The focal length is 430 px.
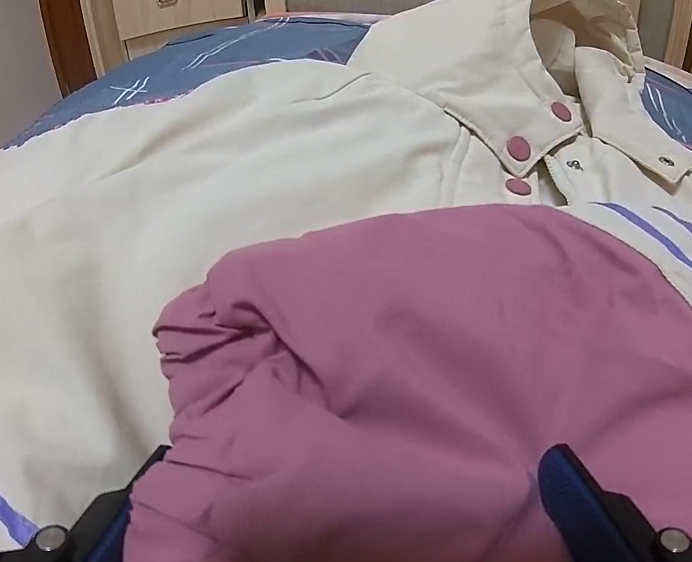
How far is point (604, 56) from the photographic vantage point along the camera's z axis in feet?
1.090

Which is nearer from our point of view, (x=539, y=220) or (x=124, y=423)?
(x=124, y=423)

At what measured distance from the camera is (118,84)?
0.467m

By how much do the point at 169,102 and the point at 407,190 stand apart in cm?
17.0

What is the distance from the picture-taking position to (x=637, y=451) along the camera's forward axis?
3.63 inches

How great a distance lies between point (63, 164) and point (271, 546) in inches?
8.99

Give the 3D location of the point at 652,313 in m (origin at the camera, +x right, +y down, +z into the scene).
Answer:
(0.099, 0.008, 0.113)

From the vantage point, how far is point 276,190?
18.9cm

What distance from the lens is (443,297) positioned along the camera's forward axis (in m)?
0.113

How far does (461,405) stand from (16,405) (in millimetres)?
128

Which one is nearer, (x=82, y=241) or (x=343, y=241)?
(x=343, y=241)

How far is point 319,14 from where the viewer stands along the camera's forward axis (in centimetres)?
79.0

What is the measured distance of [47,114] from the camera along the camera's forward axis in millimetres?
502

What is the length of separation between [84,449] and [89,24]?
4.261ft

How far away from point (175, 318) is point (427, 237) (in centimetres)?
8.0

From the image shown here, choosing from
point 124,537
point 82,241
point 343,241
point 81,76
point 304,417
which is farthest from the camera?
point 81,76

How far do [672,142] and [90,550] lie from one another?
1.167ft

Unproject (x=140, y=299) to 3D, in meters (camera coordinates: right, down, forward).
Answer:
(-0.073, 0.005, 0.140)

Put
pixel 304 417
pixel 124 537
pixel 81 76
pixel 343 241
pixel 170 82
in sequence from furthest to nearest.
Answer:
pixel 81 76, pixel 170 82, pixel 343 241, pixel 304 417, pixel 124 537

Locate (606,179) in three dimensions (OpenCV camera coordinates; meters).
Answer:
(0.144, -0.061, 0.204)

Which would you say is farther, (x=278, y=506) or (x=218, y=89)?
(x=218, y=89)

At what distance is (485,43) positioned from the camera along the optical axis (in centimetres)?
23.6

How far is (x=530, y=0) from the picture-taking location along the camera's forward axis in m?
0.233
